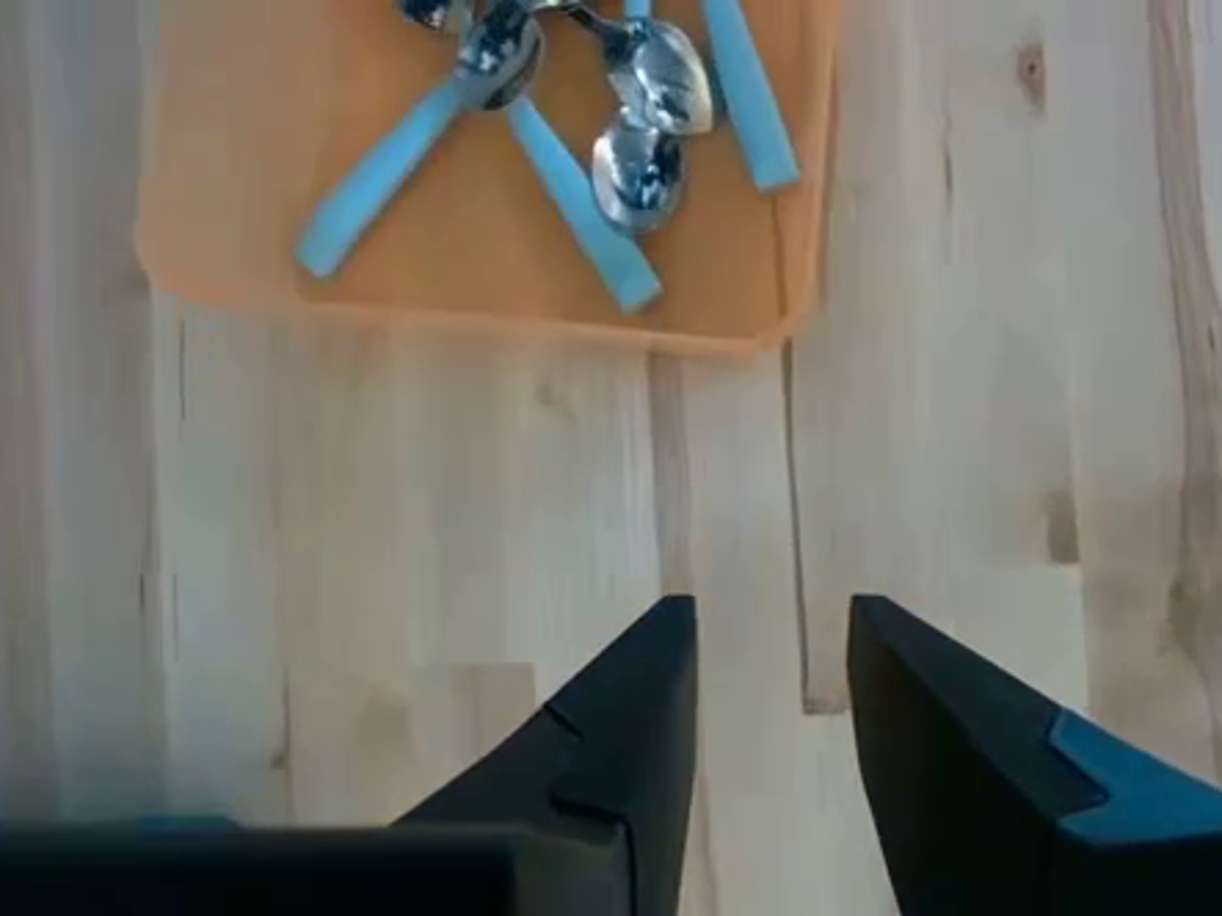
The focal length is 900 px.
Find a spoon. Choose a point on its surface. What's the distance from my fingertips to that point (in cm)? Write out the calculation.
Where the fingertips would meet: pixel (794, 646), depth ≈ 10.9 cm
Spoon: pixel (635, 155), depth ≈ 29.1 cm
Forward = object depth - fingertip depth = 29.1 - 10.9 = 18.2 cm
Right of the fingertips ≈ -3.3 cm
Down from the fingertips ≈ -12.7 cm
Total distance = sqrt(forward^2 + right^2 + down^2) = sqrt(18.2^2 + (-3.3)^2 + (-12.7)^2) = 22.4 cm
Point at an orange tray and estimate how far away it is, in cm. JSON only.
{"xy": [291, 81], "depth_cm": 31.2}
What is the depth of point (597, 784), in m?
0.06
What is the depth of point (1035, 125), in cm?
28.3
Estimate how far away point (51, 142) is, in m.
0.32
